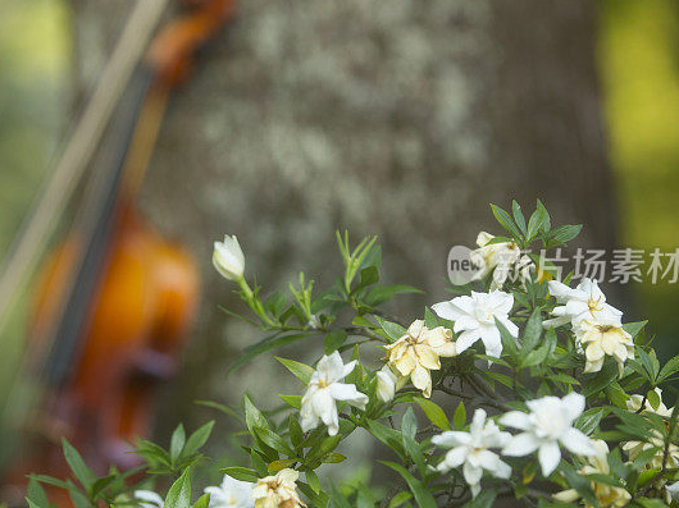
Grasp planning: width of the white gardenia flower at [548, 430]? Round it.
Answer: 5 cm
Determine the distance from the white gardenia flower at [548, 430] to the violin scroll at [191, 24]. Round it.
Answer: 66 cm
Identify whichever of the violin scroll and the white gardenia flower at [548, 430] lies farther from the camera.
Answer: the violin scroll
